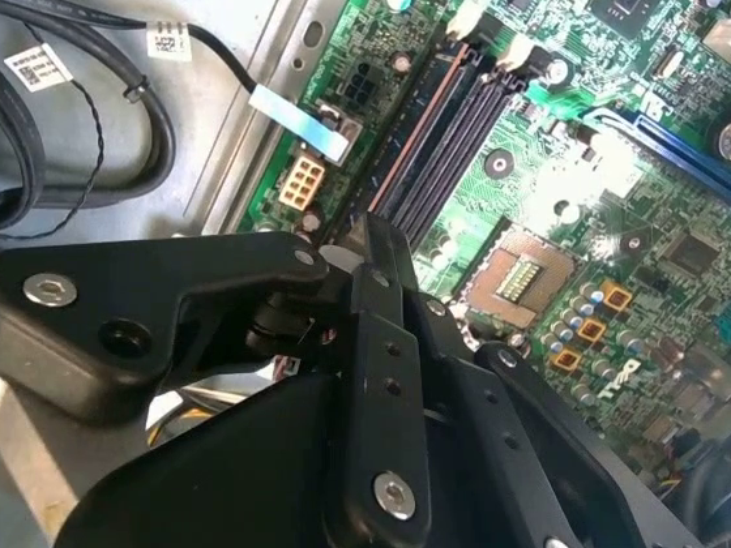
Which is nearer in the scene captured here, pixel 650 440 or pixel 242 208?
pixel 242 208

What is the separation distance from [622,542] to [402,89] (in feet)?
0.494

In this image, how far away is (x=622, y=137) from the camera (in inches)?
7.90

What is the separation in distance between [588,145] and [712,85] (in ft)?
0.174

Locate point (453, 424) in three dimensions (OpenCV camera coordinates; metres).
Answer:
(0.015, 0.025, 0.087)

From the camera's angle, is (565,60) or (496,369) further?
(565,60)

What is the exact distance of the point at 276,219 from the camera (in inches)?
7.90

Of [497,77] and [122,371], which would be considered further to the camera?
[497,77]

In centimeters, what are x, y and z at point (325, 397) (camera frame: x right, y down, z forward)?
(-0.7, 2.0, 8.5)

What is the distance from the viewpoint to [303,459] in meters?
0.072

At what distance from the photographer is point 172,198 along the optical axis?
20.8 cm

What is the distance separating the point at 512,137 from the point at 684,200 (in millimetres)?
84

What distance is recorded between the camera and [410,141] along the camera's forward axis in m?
0.159

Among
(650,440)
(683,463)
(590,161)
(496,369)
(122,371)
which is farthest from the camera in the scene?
(650,440)

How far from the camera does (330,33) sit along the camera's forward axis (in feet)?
0.575

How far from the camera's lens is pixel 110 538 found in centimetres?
5.1

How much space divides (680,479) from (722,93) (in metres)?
0.170

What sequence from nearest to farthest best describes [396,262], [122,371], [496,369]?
[122,371]
[496,369]
[396,262]

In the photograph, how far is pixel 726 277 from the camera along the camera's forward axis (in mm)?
240

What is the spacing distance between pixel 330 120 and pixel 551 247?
109 millimetres

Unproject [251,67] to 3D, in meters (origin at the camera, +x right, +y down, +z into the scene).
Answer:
(-0.042, -0.077, 0.188)

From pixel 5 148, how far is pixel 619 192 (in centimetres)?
24.1

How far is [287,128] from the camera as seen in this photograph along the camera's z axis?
171 millimetres
